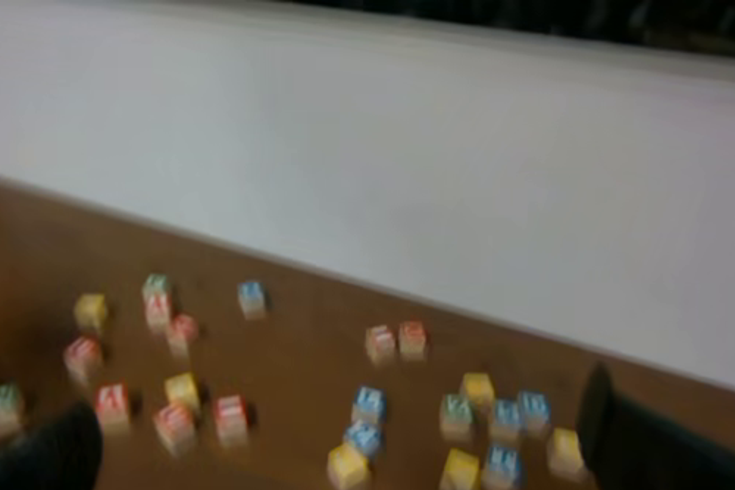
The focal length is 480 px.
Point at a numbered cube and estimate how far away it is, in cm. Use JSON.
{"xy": [253, 303], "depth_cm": 68.4}
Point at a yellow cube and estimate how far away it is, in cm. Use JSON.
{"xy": [181, 387], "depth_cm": 54.4}
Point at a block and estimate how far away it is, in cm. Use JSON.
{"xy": [462, 468], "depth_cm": 48.2}
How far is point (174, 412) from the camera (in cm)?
52.0
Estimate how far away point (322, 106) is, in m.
0.634
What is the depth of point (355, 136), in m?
0.639
